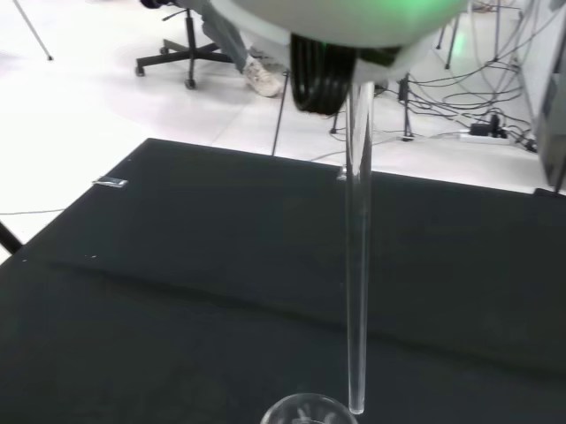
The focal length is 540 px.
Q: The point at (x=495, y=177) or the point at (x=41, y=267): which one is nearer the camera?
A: The point at (x=41, y=267).
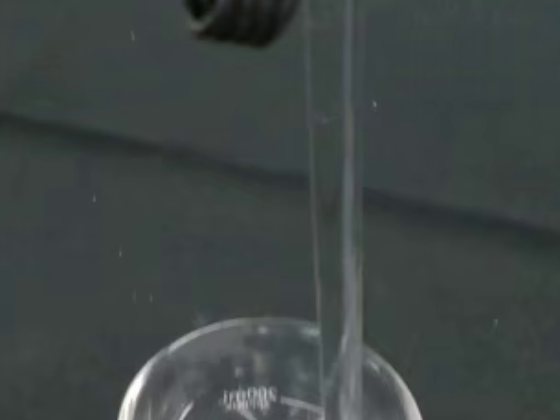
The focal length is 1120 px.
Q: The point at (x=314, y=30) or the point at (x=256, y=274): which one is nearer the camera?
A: The point at (x=256, y=274).
